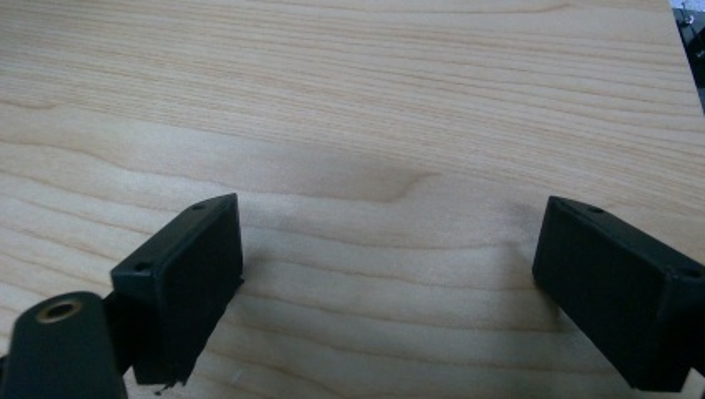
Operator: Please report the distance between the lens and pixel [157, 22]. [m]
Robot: Its depth is about 0.151 meters.
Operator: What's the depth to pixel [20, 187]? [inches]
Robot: Somewhere near 4.5 inches.
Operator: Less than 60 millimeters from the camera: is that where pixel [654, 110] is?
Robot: no
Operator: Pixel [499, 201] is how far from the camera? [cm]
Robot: That's 11.0 centimeters.
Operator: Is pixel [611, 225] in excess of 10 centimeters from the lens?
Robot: no
